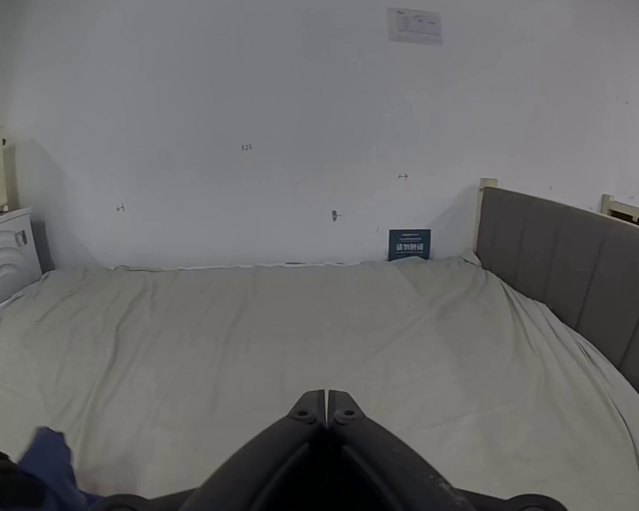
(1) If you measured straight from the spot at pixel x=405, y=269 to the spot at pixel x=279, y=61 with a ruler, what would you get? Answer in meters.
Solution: 0.928
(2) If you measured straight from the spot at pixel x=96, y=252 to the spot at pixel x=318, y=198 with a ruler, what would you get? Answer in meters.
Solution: 1.152
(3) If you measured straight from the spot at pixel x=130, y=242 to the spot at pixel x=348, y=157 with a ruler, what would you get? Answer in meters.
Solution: 1.053
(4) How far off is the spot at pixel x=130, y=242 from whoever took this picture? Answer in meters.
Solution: 1.231
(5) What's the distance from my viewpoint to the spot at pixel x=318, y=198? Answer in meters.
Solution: 1.157
